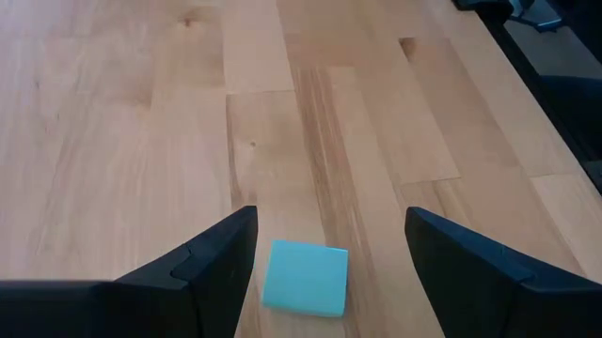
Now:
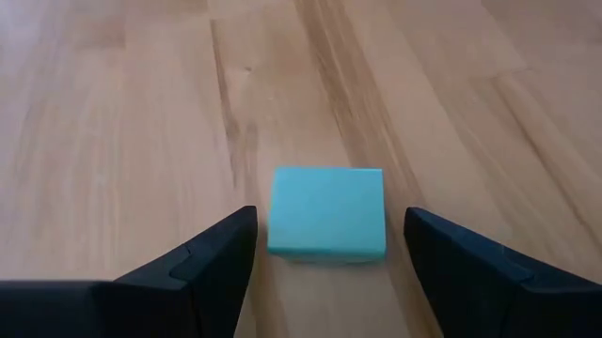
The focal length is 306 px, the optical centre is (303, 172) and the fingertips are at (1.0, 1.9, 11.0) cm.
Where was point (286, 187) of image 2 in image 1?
[279, 257]
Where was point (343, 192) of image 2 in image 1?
[319, 267]
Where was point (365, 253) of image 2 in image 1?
[330, 315]
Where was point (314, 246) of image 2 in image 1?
[295, 305]
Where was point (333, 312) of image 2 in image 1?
out of view
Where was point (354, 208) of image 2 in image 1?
[325, 280]
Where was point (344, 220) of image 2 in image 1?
[317, 288]
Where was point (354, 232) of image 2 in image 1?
[323, 298]
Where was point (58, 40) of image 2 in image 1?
[92, 90]
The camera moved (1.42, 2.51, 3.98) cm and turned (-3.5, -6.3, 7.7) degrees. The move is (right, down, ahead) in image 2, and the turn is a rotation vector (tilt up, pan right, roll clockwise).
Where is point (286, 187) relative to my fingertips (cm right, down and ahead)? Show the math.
In image 1: (279, 257)
Lens distortion: small
Without the rotation = (279, 257) rotated by (3.5, 6.3, -7.7) degrees = (323, 237)
Shift in y = 237 - 187 = 50 px
Pixels from centre = 237 - 172 = 65 px
Depth = (focal length * move down - pixels from centre * move ahead) / shift = (306 * 2.51 - 65 * 3.98) / 50 = (768.06 - 258.7) / 50 = 509.36 / 50 = 10.2 cm
Right of the camera = (x - centre x) * depth / focal length = (286 - 303) * 10.2 / 306 = -0.6 cm
Down from the camera = (y - centre y) * depth / focal length = (187 - 172) * 10.2 / 306 = 0.5 cm
From the fingertips = (right, down, depth) - fingertips = (-0.6, 0.5, 10.2) - (1.0, 1.9, 11.0) = (-1.6, -1.4, -0.8) cm
Would the fingertips close on that exact spot? maybe
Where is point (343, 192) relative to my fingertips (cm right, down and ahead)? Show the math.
In image 1: (319, 267)
Lens distortion: small
Without the rotation = (319, 267) rotated by (3.5, 6.3, -7.7) degrees = (364, 243)
Shift in y = 243 - 192 = 51 px
Pixels from centre = 243 - 172 = 71 px
Depth = (focal length * move down - pixels from centre * move ahead) / shift = (306 * 2.51 - 71 * 3.98) / 51 = (768.06 - 282.58) / 51 = 485.48 / 51 = 9.5 cm
Right of the camera = (x - centre x) * depth / focal length = (343 - 303) * 9.5 / 306 = 1.2 cm
Down from the camera = (y - centre y) * depth / focal length = (192 - 172) * 9.5 / 306 = 0.6 cm
From the fingertips = (right, down, depth) - fingertips = (1.2, 0.6, 9.5) - (1.0, 1.9, 11.0) = (0.2, -1.3, -1.5) cm
Would the fingertips close on that exact spot? maybe
